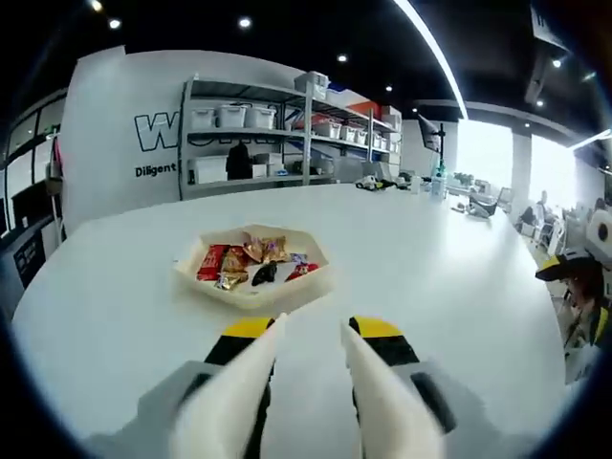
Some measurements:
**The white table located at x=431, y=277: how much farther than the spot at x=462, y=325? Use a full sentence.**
Relative to the spot at x=462, y=325, the white table located at x=431, y=277 is further back by 10 centimetres.

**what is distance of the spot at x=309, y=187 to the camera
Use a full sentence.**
The camera sees the spot at x=309, y=187 at a depth of 111 centimetres.

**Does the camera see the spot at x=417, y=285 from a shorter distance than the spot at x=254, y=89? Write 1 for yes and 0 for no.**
1

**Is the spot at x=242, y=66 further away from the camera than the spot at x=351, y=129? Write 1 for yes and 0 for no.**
0

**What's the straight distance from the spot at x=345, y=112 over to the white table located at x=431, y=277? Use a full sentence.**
The distance of the spot at x=345, y=112 from the white table located at x=431, y=277 is about 326 centimetres.

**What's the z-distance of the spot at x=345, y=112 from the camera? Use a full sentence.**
Relative to the camera, the spot at x=345, y=112 sits at a depth of 283 centimetres.

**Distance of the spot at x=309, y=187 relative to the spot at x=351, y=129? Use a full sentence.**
Going straight from the spot at x=351, y=129 to the spot at x=309, y=187 covers 226 centimetres.

